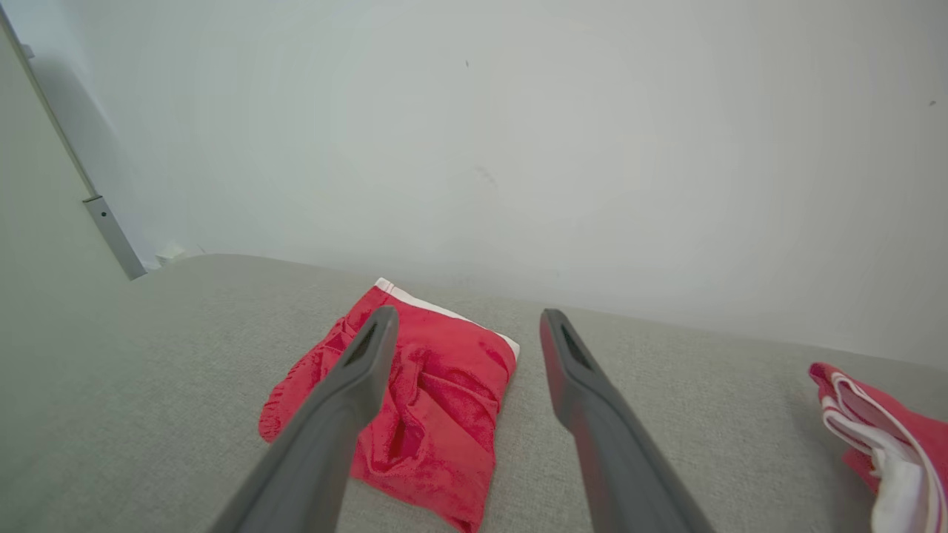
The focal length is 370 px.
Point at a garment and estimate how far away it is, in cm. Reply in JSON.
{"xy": [423, 460], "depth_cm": 20.4}
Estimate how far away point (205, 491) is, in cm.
23.4
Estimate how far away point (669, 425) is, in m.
0.253
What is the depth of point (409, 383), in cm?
24.1
